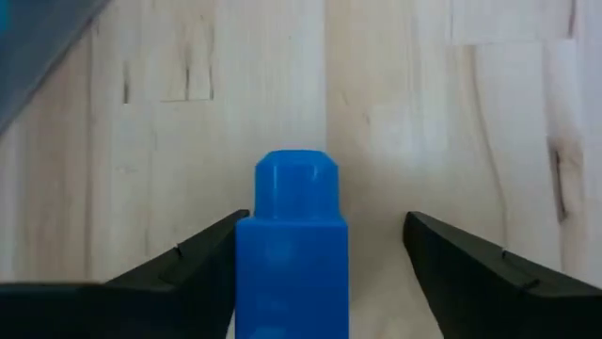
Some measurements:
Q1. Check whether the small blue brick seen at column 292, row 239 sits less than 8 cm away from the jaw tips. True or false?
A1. true

